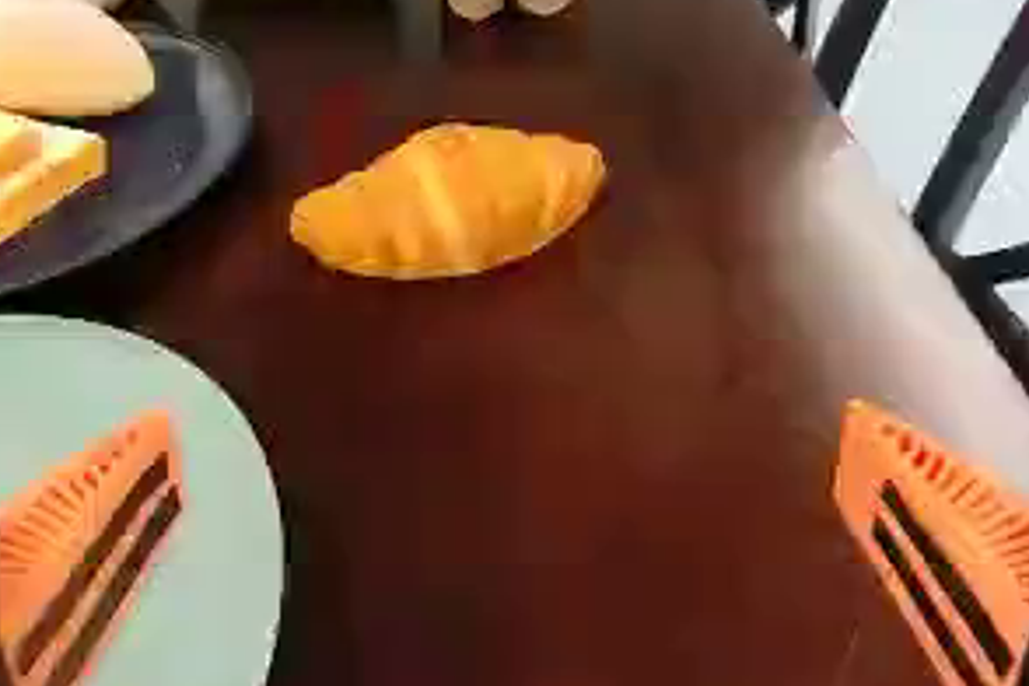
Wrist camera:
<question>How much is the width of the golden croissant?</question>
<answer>62 millimeters</answer>
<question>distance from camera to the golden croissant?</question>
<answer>341 millimeters</answer>
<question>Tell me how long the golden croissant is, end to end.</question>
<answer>133 millimeters</answer>
